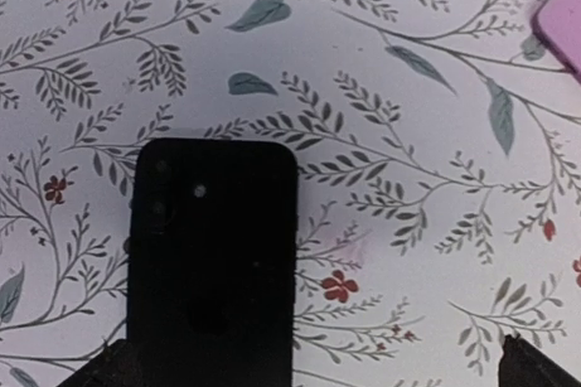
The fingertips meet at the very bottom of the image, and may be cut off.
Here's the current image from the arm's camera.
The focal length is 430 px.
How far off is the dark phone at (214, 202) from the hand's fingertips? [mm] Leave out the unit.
98
